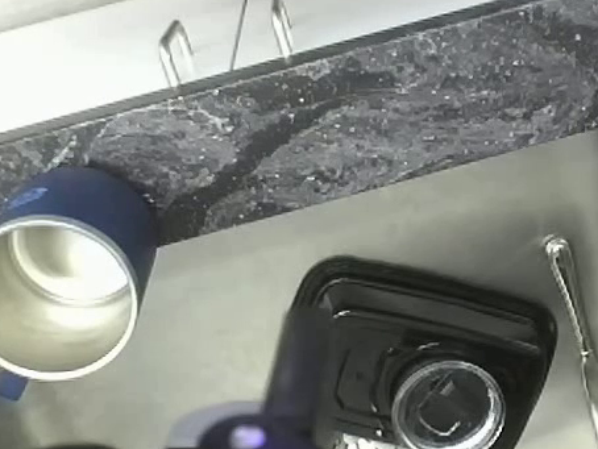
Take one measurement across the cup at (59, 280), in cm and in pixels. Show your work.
Actual size ≈ 11.7 cm
Edges: (0, 367), (126, 184)
Size in pixels = √((126 - 0)² + (367 - 184)²) = 222 px
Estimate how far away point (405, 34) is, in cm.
56.0
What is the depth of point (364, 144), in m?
0.578
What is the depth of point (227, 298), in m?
0.758
